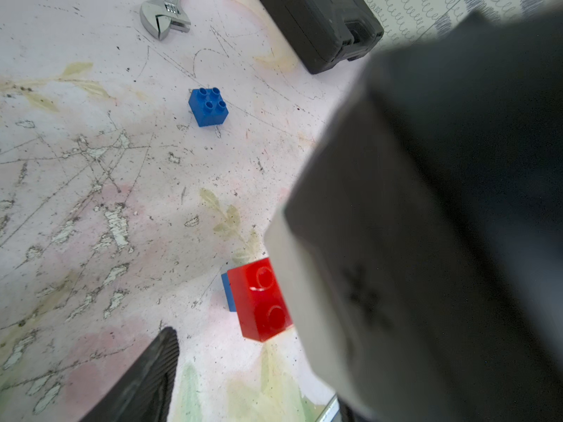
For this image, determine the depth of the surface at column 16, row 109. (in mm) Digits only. 159
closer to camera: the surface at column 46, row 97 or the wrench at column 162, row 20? surface at column 46, row 97
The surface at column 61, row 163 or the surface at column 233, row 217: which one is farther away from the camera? surface at column 233, row 217
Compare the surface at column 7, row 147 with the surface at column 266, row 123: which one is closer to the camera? surface at column 7, row 147
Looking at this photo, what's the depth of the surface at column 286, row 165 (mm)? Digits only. 311
